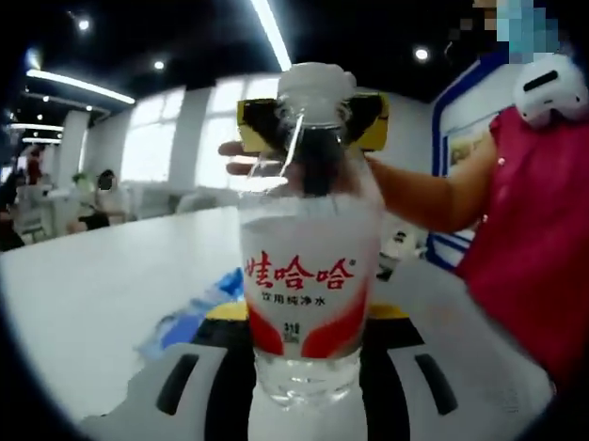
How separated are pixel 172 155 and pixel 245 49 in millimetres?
2035

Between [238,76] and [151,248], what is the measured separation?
9.862 feet

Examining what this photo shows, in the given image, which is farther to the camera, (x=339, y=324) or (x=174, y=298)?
(x=174, y=298)

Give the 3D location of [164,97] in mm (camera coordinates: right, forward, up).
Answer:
(-2551, 2681, 2333)

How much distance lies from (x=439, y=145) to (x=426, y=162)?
32.2 centimetres

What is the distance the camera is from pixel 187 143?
271.0cm

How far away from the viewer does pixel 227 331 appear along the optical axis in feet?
0.249

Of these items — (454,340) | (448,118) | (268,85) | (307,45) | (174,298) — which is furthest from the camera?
(268,85)

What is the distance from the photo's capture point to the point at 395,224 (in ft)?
6.731

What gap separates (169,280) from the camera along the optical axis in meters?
0.455

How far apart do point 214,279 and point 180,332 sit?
25.0cm

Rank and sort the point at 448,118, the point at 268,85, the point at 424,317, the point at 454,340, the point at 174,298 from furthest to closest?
the point at 268,85 → the point at 448,118 → the point at 174,298 → the point at 424,317 → the point at 454,340

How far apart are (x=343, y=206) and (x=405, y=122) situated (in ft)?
9.155

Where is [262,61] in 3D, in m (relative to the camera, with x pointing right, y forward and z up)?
(-0.500, 2.231, 2.329)

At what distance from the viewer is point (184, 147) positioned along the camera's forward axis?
272.5 centimetres

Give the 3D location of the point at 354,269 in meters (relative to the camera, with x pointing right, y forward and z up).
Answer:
(0.019, 0.062, -0.016)

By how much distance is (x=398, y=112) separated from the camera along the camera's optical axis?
6.865 feet

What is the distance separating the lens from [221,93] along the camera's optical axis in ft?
8.297

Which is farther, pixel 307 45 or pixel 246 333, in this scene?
pixel 307 45

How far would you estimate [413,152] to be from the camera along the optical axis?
6.979 feet

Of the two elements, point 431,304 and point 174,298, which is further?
point 174,298

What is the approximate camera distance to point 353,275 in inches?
2.44

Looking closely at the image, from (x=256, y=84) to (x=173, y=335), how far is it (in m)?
3.135
